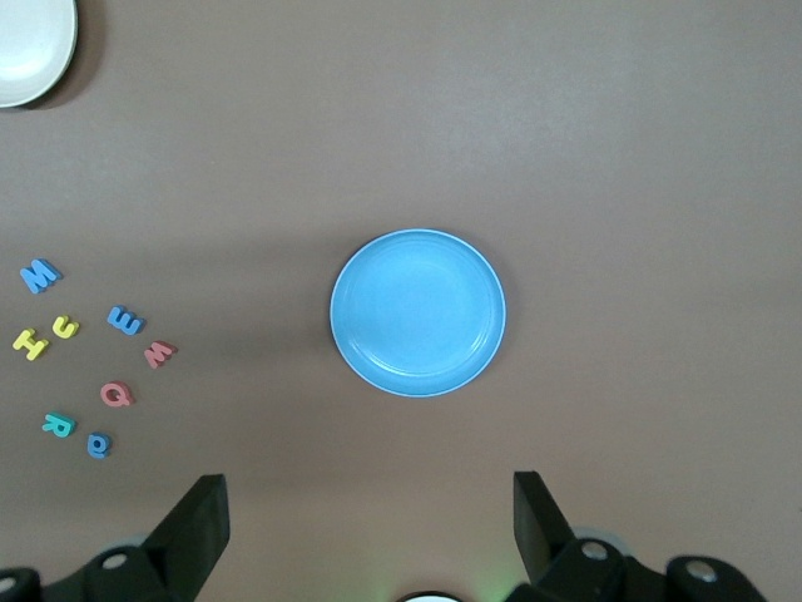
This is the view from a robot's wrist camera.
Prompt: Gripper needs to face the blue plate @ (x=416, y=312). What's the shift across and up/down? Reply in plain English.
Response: In the plane perpendicular to the gripper's axis, the tool must move to align with the blue plate by 3.0 cm to the right and 0.1 cm up.

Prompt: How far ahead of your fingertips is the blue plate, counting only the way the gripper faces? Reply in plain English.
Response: Depth-wise, along the approach, the blue plate lies in front of the fingers by 40.5 cm.

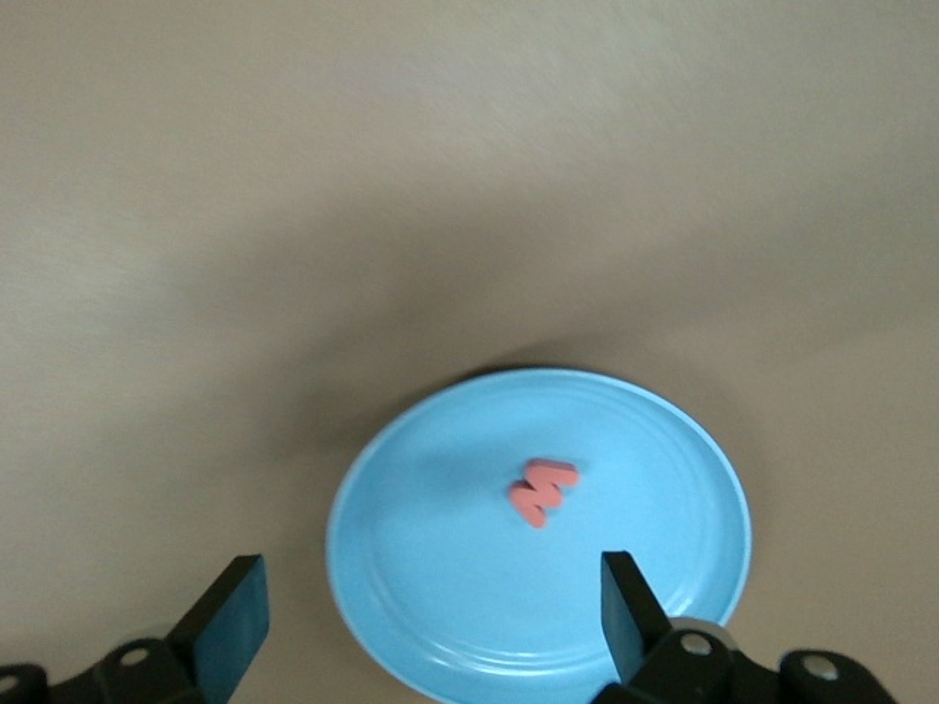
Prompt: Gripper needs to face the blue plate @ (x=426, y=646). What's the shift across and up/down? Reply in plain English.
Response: In the plane perpendicular to the gripper's axis, the tool must move to align with the blue plate by 1.2 cm to the left and 11.0 cm down.

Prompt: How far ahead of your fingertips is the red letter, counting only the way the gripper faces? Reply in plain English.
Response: Depth-wise, along the approach, the red letter lies in front of the fingers by 10.4 cm.

